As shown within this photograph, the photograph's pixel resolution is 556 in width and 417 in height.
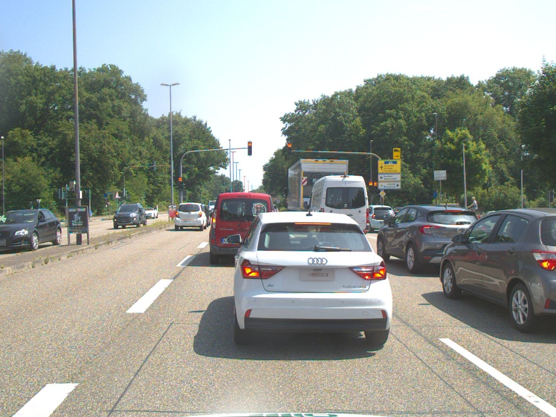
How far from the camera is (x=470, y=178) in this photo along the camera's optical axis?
49.0 m

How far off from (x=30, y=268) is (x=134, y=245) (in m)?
7.54

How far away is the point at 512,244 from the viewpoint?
7642mm

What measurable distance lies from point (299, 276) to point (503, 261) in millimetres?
3430

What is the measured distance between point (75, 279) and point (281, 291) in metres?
6.69

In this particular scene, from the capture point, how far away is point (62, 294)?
9.14 metres

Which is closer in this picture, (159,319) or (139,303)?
(159,319)

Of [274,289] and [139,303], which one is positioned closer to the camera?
[274,289]

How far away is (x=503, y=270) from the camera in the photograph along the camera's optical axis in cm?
766

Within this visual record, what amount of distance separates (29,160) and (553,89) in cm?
7004

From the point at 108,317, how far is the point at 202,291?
8.53ft

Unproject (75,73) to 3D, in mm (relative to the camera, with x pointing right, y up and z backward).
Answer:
(-6828, 4339, -18700)

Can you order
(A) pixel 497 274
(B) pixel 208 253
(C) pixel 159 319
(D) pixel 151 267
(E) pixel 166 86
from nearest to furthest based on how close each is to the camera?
(C) pixel 159 319 < (A) pixel 497 274 < (D) pixel 151 267 < (B) pixel 208 253 < (E) pixel 166 86

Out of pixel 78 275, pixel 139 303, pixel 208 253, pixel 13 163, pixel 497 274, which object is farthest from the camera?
pixel 13 163

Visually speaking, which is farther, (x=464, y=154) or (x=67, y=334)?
(x=464, y=154)

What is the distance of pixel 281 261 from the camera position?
18.7 ft

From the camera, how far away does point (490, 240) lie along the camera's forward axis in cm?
824

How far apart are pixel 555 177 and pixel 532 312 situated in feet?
74.3

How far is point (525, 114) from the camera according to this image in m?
27.0

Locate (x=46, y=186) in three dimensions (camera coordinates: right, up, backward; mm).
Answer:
(-31272, 2882, -74931)

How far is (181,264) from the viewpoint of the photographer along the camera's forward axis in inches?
546

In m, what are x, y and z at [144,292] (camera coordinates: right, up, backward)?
(-2.28, -1.38, -9.57)

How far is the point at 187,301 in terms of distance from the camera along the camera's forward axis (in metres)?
8.75
